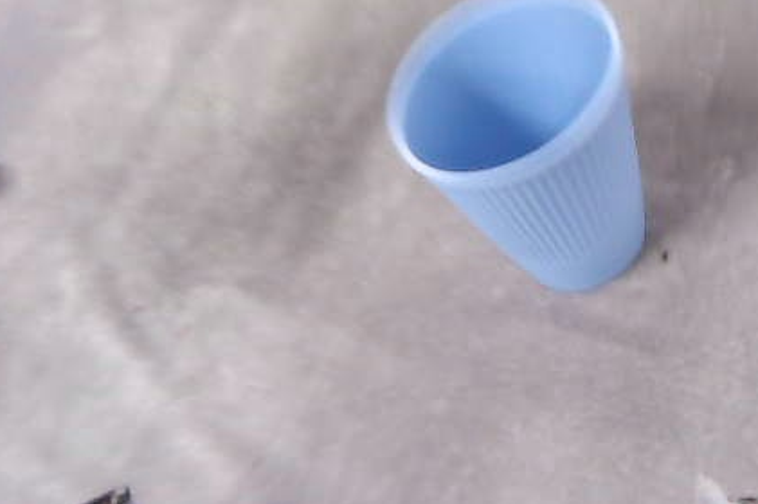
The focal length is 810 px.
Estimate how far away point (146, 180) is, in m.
0.526
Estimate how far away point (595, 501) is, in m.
0.315
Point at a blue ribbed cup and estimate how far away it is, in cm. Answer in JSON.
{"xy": [508, 103], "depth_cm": 32.5}
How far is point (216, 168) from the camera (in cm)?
49.8
